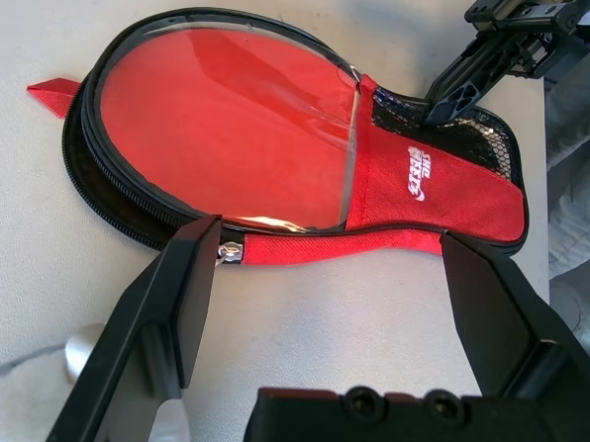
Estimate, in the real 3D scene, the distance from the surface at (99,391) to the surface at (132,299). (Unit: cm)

about 2.3 centimeters

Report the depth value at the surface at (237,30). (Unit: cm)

about 26.0 centimeters

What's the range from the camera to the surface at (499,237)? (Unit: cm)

about 24.6 centimeters

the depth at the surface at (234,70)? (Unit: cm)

about 25.0 centimeters

